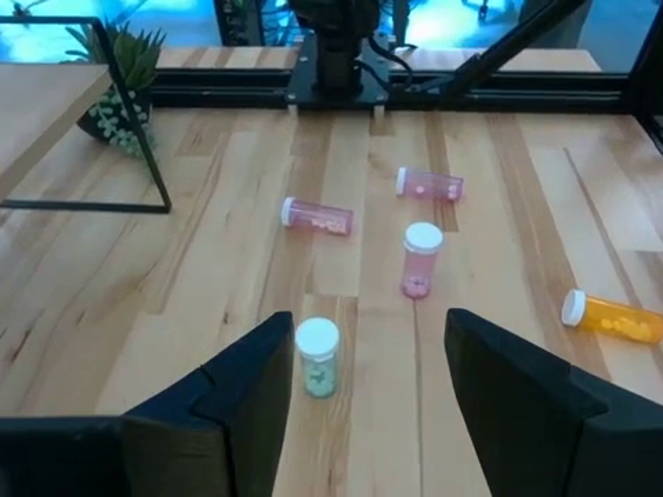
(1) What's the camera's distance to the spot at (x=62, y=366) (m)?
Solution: Looks like 0.325 m.
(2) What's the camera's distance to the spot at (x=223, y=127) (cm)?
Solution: I'd estimate 54.8 cm.
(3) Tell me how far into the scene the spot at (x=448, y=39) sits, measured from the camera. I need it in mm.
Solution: Its depth is about 2780 mm.
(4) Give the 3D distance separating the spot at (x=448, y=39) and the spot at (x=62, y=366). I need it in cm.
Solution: Around 296.7 cm.
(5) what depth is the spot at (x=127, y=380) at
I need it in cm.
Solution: The camera is 31.6 cm from the spot at (x=127, y=380).
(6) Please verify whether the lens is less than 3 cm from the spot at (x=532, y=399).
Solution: No
